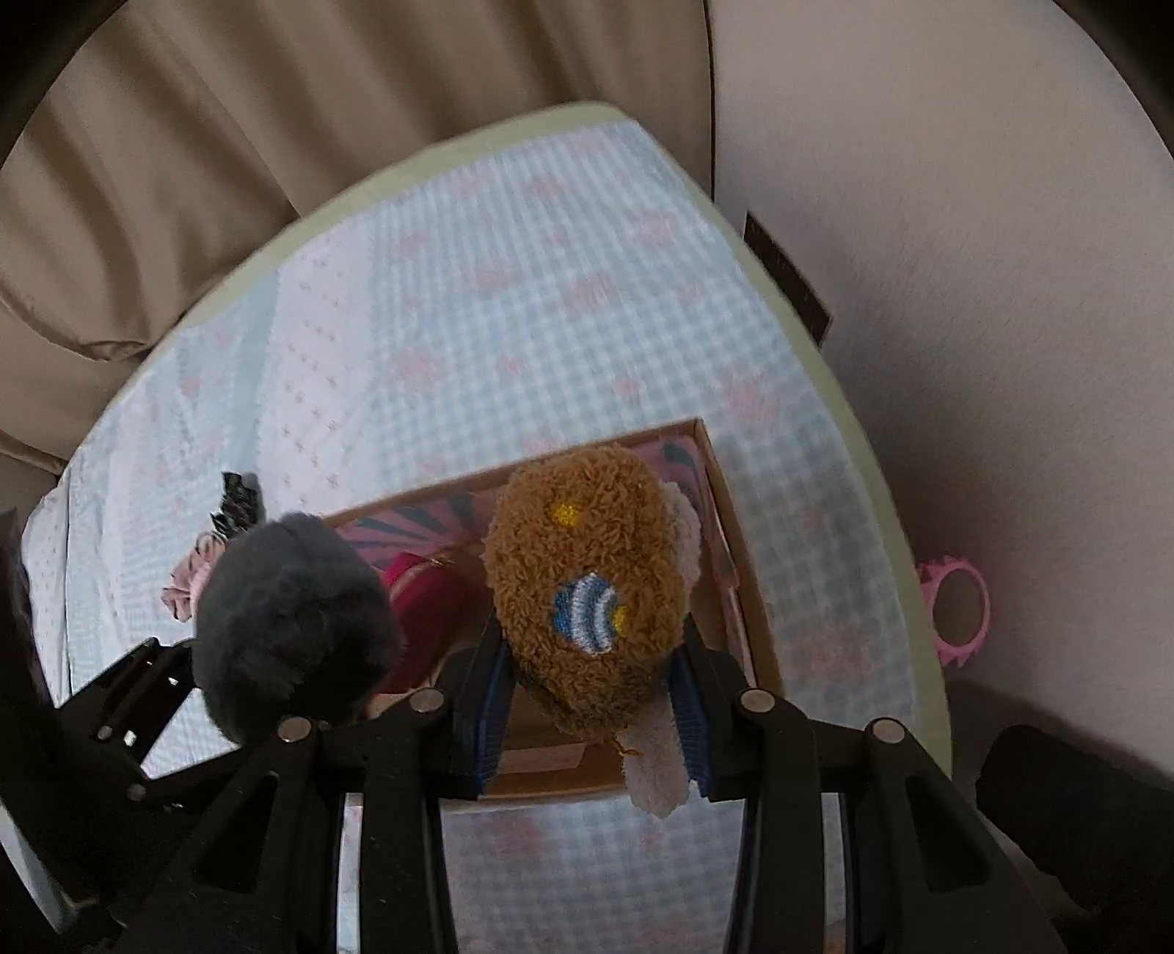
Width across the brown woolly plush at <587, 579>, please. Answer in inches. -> 1.7 in.
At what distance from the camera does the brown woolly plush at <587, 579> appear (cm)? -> 9.6 cm.
